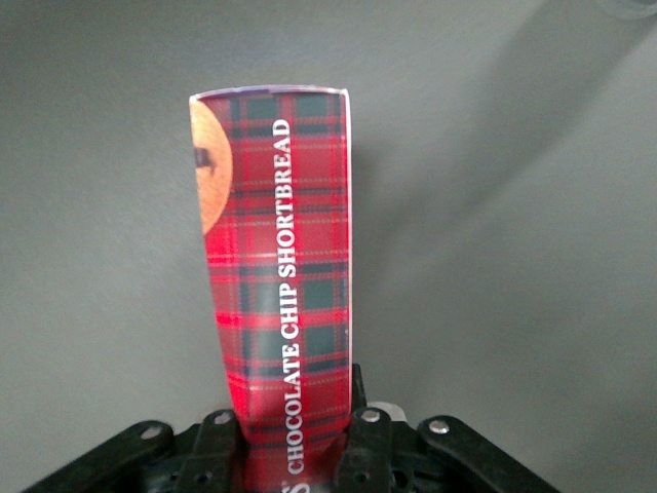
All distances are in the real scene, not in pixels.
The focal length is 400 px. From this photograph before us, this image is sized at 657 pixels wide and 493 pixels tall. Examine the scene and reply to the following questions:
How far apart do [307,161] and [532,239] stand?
159 millimetres

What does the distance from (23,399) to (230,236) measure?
0.228 m

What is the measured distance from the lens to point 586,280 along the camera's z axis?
0.688 feet

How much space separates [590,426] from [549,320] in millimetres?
68

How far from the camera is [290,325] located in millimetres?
101

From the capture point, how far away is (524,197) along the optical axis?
20.4cm

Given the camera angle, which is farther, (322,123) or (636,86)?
(636,86)

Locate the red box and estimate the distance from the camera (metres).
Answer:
(278, 267), 0.098 metres

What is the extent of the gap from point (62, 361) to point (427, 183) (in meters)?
0.229

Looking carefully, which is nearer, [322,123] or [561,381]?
[322,123]

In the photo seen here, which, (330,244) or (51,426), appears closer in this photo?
(330,244)

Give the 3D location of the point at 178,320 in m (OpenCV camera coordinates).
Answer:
(-0.086, 0.039, 0.222)

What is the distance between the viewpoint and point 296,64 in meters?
0.198

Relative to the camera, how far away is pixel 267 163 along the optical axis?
0.304 ft

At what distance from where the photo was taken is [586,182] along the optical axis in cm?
20.2

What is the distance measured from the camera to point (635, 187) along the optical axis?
20.1cm

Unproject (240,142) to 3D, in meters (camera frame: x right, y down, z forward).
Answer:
(-0.021, -0.025, 0.091)

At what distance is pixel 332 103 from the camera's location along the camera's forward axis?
9.3cm
